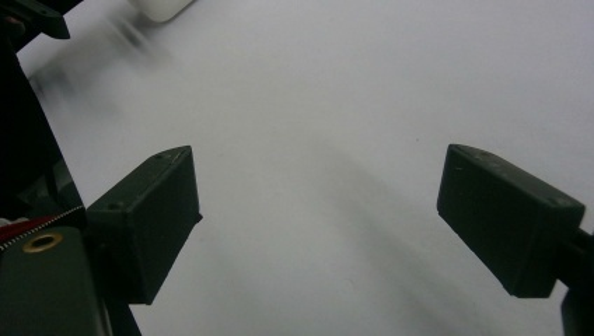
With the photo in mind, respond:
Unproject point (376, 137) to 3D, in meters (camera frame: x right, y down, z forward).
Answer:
(0.048, -0.018, 0.184)

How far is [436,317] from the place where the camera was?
13.0 centimetres

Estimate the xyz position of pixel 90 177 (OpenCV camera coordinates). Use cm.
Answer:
(-17.4, 0.8, 25.5)

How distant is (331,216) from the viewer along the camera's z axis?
169 mm

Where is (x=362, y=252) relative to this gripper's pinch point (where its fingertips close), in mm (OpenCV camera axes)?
(24, 36, 41)

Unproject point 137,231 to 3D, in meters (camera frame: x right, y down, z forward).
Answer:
(-0.035, 0.014, 0.067)

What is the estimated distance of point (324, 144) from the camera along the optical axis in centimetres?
19.4

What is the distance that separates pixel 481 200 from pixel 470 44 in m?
0.158

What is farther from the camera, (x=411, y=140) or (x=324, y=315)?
(x=411, y=140)

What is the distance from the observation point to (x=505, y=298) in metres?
0.125

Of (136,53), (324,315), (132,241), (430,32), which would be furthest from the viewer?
(136,53)

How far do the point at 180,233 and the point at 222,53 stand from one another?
230 millimetres

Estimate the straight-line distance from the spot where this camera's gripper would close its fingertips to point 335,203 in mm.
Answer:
62

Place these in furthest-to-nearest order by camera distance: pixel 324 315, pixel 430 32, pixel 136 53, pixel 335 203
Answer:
pixel 136 53 → pixel 430 32 → pixel 335 203 → pixel 324 315

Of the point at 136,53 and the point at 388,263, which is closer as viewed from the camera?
the point at 388,263

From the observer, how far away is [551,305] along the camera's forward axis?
12.0cm

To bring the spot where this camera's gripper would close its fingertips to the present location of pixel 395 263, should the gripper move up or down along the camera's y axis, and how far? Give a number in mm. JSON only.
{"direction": "down", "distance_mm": 40}

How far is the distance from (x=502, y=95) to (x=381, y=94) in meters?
0.067

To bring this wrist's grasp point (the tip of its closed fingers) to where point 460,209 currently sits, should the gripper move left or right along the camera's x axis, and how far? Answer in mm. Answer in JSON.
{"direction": "right", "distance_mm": 40}

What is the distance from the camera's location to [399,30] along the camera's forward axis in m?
0.222

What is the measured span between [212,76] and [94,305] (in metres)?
0.245

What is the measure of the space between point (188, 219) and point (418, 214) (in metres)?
0.112

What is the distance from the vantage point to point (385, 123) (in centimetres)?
18.7

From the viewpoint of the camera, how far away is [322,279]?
154mm

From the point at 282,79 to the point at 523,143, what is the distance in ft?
0.530

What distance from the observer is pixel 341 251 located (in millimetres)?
158
